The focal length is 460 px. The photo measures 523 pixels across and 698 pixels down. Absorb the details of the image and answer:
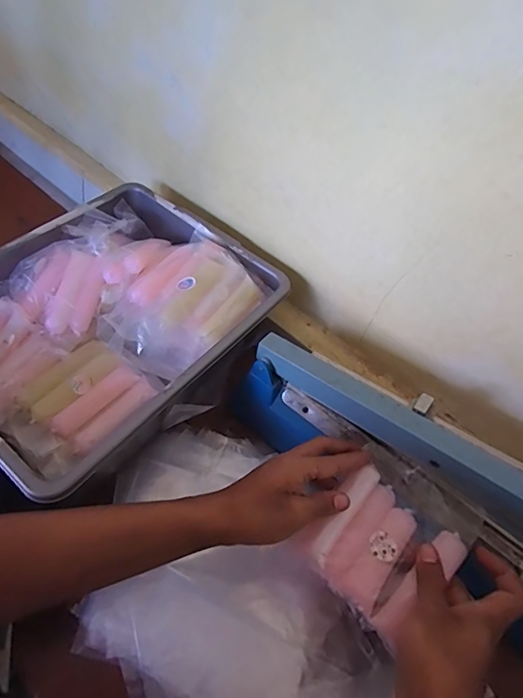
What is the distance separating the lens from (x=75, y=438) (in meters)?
0.49

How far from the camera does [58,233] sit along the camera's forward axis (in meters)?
0.57

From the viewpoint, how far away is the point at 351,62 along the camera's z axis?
0.42 m

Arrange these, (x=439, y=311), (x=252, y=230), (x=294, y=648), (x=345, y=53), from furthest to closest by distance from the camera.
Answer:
1. (x=252, y=230)
2. (x=439, y=311)
3. (x=294, y=648)
4. (x=345, y=53)

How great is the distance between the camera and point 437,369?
55.7cm

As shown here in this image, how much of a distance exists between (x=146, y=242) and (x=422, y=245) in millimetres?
349

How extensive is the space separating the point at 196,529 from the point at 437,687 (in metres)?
0.20

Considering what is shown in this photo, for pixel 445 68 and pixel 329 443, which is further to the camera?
pixel 329 443

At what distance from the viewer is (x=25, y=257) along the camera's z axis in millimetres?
541

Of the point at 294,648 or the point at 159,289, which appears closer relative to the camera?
the point at 294,648

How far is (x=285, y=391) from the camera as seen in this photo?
533mm

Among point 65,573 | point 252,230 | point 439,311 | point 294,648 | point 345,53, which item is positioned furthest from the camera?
point 252,230

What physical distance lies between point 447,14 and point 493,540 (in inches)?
18.11

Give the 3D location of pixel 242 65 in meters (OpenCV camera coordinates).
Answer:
(-0.023, -0.325, 0.493)

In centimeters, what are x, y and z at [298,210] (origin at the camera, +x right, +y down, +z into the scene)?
(4.2, -17.1, 54.6)

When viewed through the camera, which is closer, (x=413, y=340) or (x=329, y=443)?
(x=329, y=443)

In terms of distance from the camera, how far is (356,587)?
43.3 cm

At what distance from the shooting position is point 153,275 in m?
0.56

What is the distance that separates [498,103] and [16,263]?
0.54 m

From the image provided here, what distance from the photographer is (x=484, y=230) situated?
431 mm

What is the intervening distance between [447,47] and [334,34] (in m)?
0.11

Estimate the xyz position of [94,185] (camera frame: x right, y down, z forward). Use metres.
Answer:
(-0.305, -0.299, 0.776)

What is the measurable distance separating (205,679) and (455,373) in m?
0.40
